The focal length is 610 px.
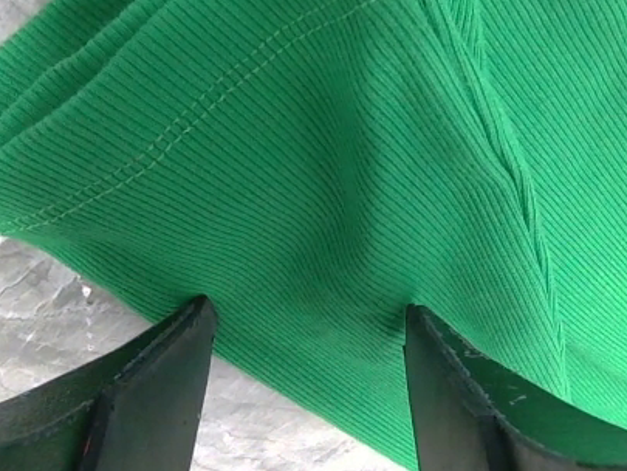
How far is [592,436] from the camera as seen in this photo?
0.071 m

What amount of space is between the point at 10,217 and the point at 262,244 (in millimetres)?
53

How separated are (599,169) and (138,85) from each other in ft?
0.382

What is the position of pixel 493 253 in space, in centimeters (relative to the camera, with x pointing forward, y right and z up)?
(15.5, 4.6, -0.5)

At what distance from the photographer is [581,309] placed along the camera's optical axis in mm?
182

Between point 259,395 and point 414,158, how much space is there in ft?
0.278

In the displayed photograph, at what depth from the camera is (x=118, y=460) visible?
9.0cm

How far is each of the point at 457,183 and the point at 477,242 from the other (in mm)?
19

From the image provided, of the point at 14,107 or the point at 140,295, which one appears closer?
the point at 14,107

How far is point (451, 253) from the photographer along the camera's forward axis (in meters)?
0.153

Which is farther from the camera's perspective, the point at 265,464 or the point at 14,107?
the point at 265,464

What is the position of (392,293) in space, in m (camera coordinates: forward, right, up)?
(0.154, 0.020, -0.015)

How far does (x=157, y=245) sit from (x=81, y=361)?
0.130 feet

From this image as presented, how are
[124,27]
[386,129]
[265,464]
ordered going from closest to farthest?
[124,27] < [386,129] < [265,464]

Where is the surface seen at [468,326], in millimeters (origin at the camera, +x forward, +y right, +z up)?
(169, 44, -26)

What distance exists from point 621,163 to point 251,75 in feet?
0.331

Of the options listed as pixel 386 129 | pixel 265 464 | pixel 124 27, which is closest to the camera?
pixel 124 27

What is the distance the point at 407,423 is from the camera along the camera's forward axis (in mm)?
190

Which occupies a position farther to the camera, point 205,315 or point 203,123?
point 205,315

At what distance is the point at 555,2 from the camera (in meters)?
0.131

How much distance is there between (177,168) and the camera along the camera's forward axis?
4.98 inches

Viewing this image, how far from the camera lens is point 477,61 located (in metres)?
0.133

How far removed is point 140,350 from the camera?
108 mm
